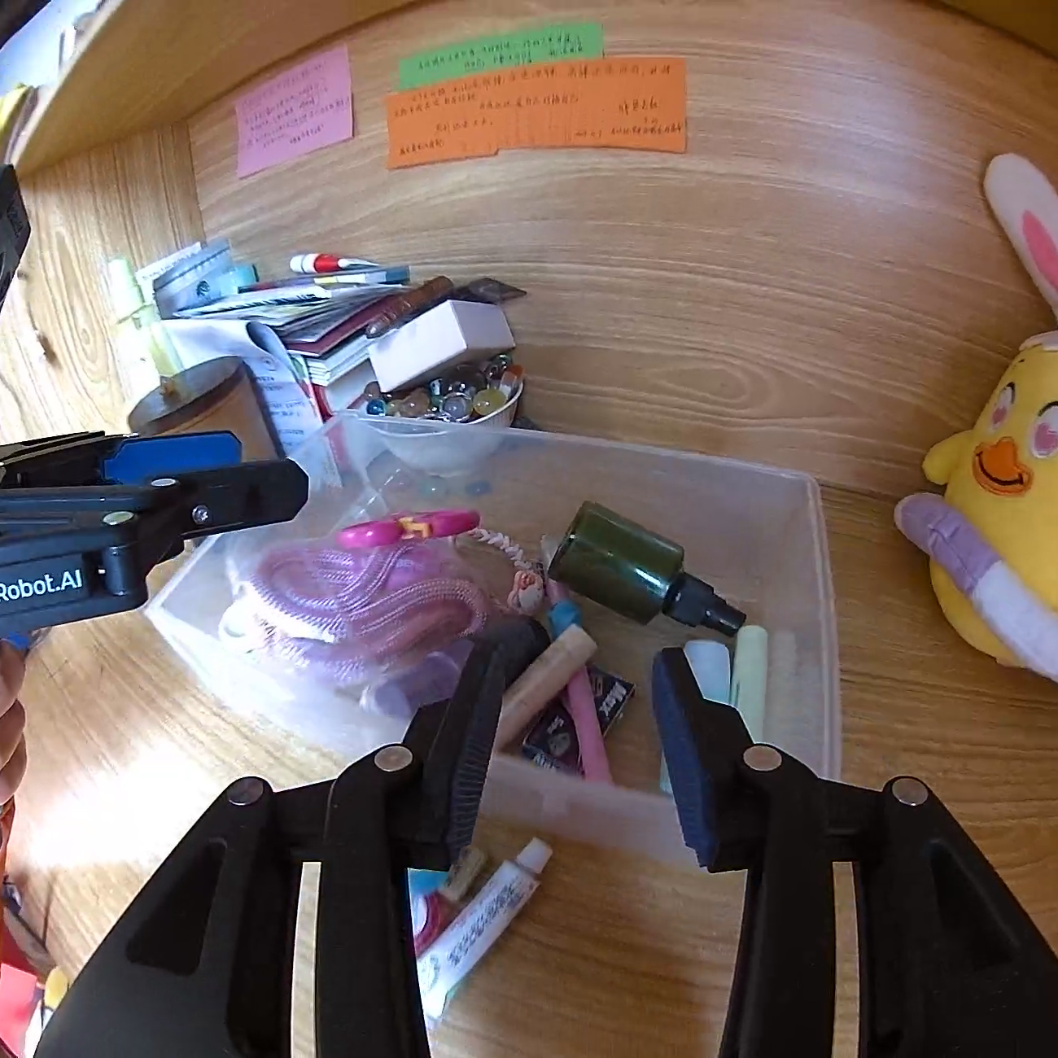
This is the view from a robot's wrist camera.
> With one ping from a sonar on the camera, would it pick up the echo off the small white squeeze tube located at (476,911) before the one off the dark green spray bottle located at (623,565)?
yes
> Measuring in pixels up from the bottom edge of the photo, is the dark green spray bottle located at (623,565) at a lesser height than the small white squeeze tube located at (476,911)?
no
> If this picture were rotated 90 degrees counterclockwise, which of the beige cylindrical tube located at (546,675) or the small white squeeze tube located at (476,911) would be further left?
the beige cylindrical tube
